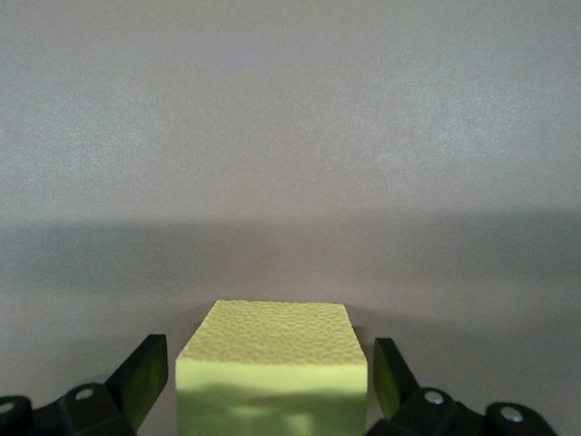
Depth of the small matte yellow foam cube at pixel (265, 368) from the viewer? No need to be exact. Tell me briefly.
It's about 107 millimetres away.

